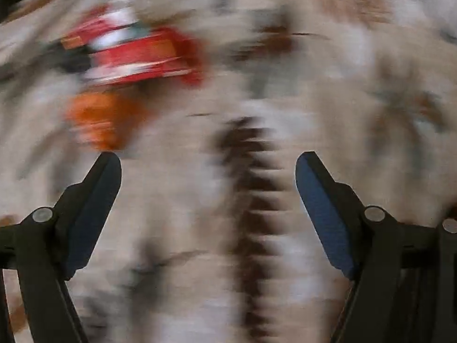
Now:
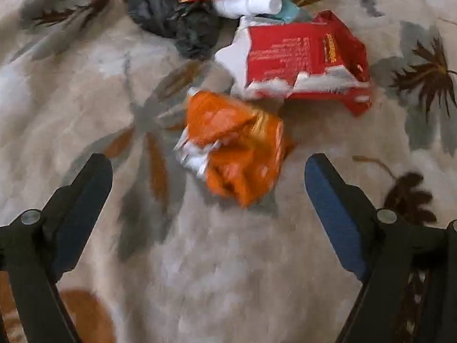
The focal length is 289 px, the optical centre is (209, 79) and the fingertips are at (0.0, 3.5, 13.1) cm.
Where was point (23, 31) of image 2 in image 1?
out of view
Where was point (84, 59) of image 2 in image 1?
[30, 97]
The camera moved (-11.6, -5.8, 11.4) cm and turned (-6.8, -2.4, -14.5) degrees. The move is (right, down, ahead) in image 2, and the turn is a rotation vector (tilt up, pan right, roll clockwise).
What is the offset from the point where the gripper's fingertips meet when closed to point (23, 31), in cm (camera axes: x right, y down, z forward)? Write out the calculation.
In image 1: out of view, so can't triangulate
Depth ≈ 24.7 cm
Right of the camera ≈ -19.0 cm
Down from the camera ≈ -4.9 cm
Offset = (right, down, depth) - fingertips = (-19.0, -4.9, 24.7) - (0.0, 3.5, 13.1) = (-19.0, -8.4, 11.6) cm
If I closed now, would that point be between the fingertips? no
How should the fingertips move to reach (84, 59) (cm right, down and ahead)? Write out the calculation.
In image 1: (30, 97)
Lens distortion: too large to triangulate
Depth ≈ 23.1 cm
Right of the camera ≈ -10.7 cm
Down from the camera ≈ -1.8 cm
Offset = (right, down, depth) - fingertips = (-10.7, -1.8, 23.1) - (0.0, 3.5, 13.1) = (-10.7, -5.3, 10.0) cm
If I closed now, would that point be between the fingertips? no
